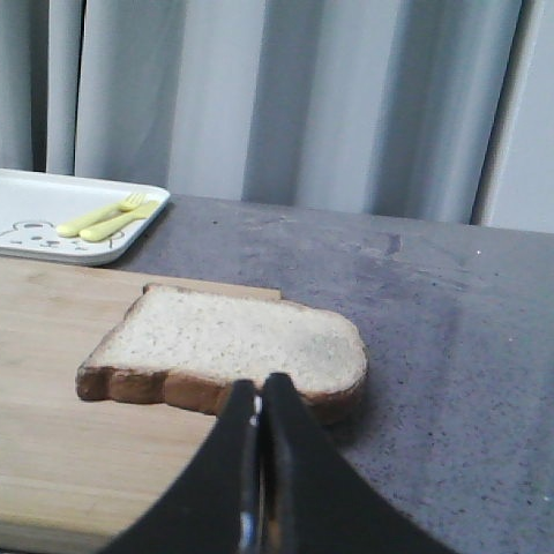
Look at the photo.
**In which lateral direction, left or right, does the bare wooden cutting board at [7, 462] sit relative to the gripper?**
left

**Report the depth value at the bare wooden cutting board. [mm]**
~228 millimetres

